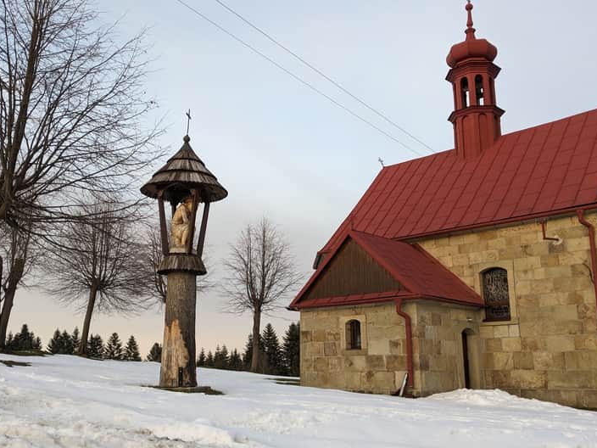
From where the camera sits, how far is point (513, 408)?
11.9 meters

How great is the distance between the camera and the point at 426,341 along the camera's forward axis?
14098 mm

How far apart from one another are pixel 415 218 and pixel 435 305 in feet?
14.3

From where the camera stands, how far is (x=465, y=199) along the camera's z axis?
1770cm

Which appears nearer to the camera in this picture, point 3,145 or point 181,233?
point 181,233

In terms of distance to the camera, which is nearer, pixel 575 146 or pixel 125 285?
pixel 575 146

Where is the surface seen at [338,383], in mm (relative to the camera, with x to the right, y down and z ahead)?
(1093, 4325, 15120)

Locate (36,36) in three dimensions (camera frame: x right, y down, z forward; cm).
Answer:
(-639, -458, 1378)

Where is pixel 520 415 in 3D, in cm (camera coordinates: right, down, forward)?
(401, 346, 1003)

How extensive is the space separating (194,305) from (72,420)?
4599 millimetres

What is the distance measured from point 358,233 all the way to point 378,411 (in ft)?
24.7

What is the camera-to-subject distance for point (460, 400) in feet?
42.3

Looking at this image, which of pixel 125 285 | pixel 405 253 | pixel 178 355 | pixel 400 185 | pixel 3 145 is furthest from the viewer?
pixel 125 285

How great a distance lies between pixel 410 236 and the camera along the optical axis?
58.5 feet

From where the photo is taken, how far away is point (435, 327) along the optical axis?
1453 centimetres

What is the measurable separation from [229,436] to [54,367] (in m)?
9.26

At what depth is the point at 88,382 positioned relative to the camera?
9.96 m

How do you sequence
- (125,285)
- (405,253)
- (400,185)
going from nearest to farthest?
(405,253) < (400,185) < (125,285)

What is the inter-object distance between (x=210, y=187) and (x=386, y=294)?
573cm

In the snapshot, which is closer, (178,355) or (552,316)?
(178,355)

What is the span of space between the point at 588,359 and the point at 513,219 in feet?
13.5

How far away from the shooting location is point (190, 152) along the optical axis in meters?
11.6

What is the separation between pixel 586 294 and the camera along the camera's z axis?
1434cm
